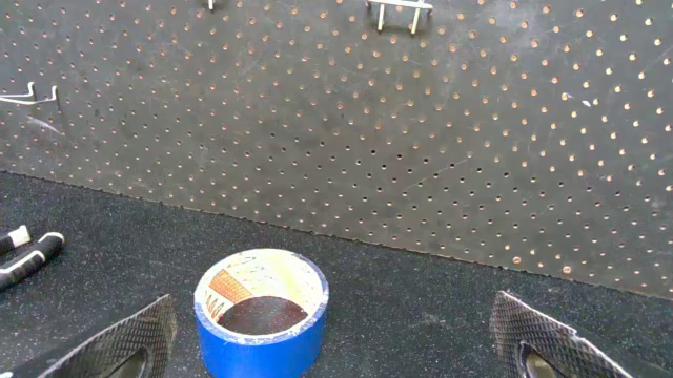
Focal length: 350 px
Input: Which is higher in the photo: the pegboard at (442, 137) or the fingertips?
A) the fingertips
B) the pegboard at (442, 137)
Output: B
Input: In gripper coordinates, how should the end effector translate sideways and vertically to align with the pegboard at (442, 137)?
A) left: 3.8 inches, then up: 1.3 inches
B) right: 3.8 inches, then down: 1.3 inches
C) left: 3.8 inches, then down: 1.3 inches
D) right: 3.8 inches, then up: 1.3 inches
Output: B
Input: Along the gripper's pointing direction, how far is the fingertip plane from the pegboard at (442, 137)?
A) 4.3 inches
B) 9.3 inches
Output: B
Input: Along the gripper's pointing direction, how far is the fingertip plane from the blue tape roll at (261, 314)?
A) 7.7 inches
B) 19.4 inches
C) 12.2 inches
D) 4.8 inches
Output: D
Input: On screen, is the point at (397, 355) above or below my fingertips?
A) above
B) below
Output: B
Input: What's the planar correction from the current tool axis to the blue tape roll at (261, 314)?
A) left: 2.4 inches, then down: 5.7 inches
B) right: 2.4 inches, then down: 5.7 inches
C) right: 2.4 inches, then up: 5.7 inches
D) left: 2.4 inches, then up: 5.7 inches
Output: A
